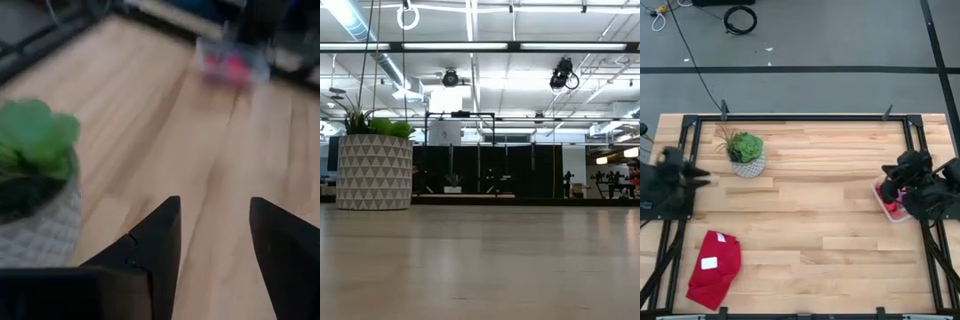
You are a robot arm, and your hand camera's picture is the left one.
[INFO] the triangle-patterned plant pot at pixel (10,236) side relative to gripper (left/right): Left.
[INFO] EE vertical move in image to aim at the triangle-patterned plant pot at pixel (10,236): Down.
